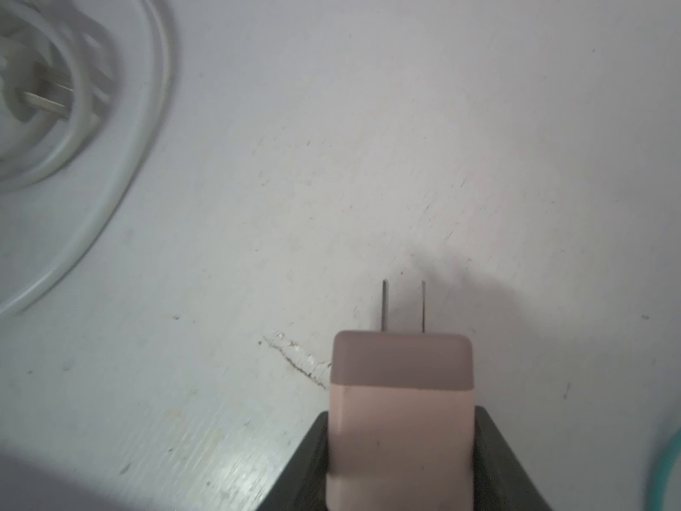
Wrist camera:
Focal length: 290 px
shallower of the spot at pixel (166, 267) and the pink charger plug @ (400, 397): The pink charger plug @ (400, 397).
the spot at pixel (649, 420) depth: 0.078 m.
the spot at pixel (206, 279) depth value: 0.138 m.
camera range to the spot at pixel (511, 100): 0.120 m.
